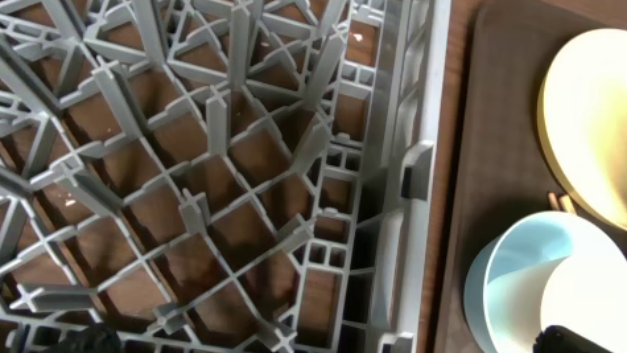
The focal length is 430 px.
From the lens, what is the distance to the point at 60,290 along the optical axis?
243mm

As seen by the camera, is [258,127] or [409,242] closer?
[409,242]

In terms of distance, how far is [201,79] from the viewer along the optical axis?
0.999 ft

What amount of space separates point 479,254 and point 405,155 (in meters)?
0.122

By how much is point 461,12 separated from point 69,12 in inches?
11.82

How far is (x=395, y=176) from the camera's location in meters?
0.244

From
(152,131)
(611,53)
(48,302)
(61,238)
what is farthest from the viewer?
(611,53)

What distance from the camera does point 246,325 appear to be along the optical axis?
267 mm

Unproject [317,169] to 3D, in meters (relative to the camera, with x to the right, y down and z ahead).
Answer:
(0.003, -0.004, 0.298)

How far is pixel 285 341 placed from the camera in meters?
0.227

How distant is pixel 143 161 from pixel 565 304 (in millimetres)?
264

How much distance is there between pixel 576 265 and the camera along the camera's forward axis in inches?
8.86

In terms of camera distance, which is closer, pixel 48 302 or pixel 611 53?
pixel 48 302

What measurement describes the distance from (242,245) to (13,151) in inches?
6.00

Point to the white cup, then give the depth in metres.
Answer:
[597, 310], 0.221 metres

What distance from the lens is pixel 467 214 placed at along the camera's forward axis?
32.1 centimetres

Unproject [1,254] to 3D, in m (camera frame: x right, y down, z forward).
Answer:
(-0.180, 0.045, 0.247)

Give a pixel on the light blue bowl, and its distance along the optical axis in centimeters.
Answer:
(532, 242), 30.2 centimeters

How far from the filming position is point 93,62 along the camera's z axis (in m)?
0.290
